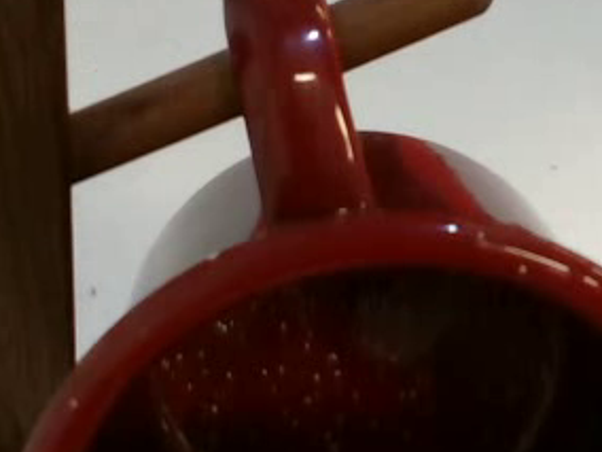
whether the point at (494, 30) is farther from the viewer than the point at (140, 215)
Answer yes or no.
Yes.
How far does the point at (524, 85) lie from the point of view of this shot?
580 millimetres, roughly.
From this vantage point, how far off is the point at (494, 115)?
Around 568 millimetres.
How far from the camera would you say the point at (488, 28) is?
Close to 601 millimetres.
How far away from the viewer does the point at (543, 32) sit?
That's 603 millimetres.
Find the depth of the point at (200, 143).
544 millimetres.
